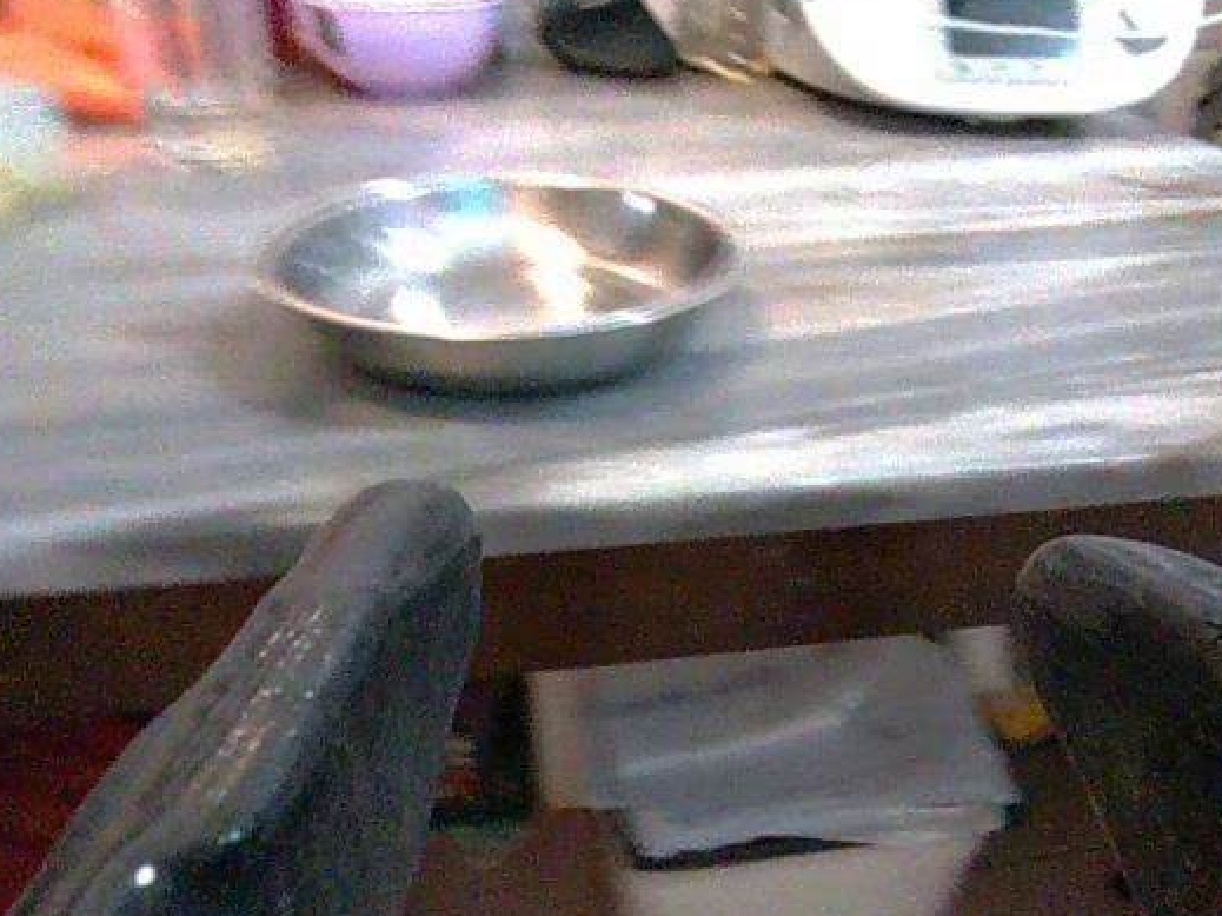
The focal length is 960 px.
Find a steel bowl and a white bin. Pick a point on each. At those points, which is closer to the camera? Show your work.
Steel bowl: at (497, 279), depth ≈ 36.0 cm
White bin: at (771, 811), depth ≈ 75.0 cm
Depths: 36.0 < 75.0
Closer to the camera: steel bowl
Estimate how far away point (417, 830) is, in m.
0.085
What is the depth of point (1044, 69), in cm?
63.1
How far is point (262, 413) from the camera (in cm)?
28.9
